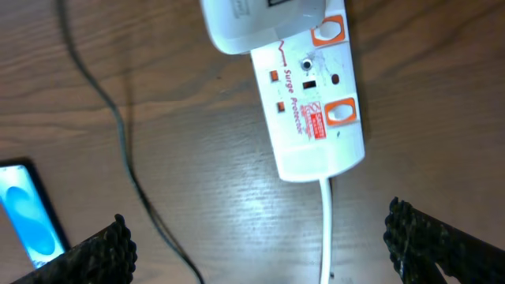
How far are the pincers' tips from the white adapter seen at (248, 23), in centimeters? Leave out the unit.

10.8

how much further forward from the fingertips to the phone seen at (25, 200)
Answer in centimeters. Leave out the unit.

18.3

how far is the phone seen at (25, 200) off the gripper centerline, left or right, in centimeters? Leave out the unit. Count right as positive.

-28.1

